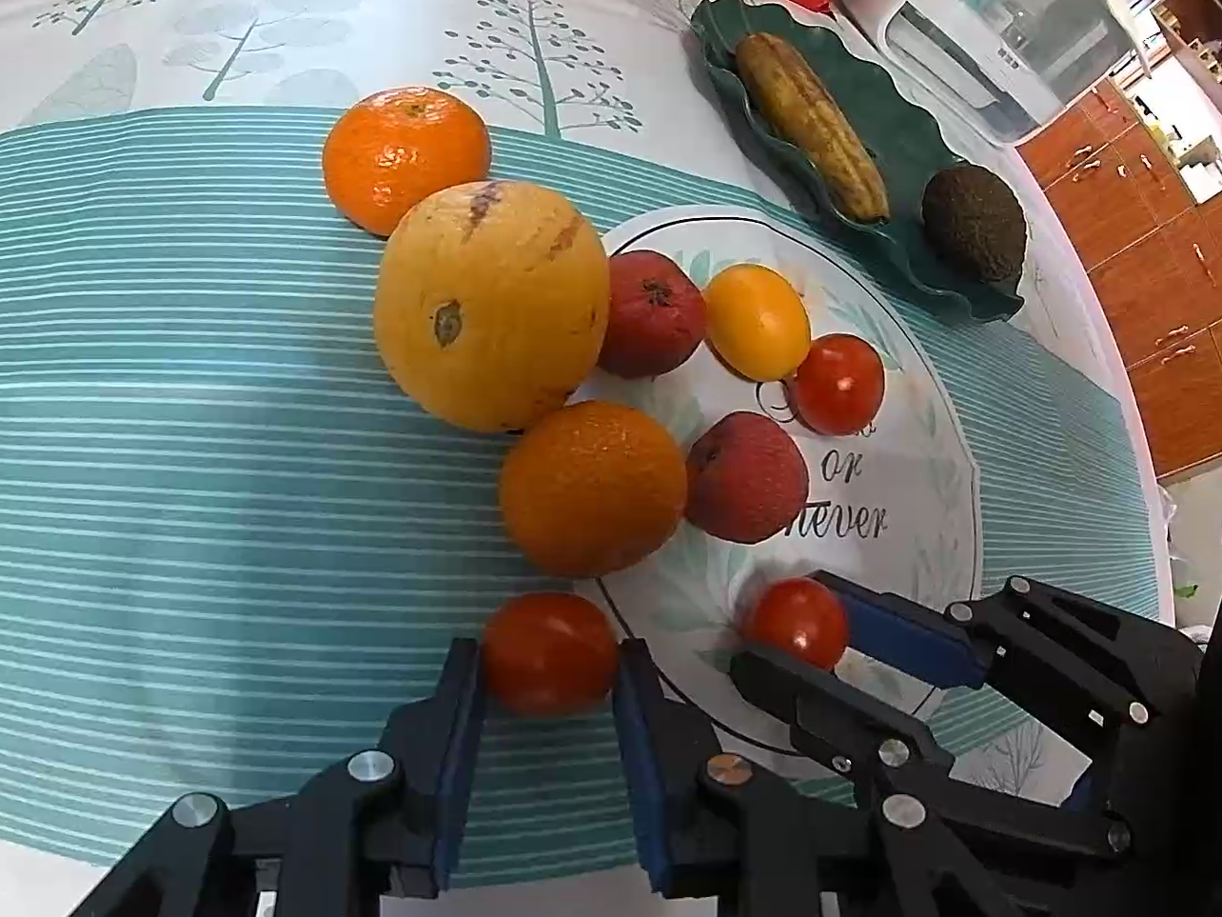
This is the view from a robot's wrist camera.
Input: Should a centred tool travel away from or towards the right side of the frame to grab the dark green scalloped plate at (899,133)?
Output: towards
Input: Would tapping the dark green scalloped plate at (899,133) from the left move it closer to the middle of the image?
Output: no
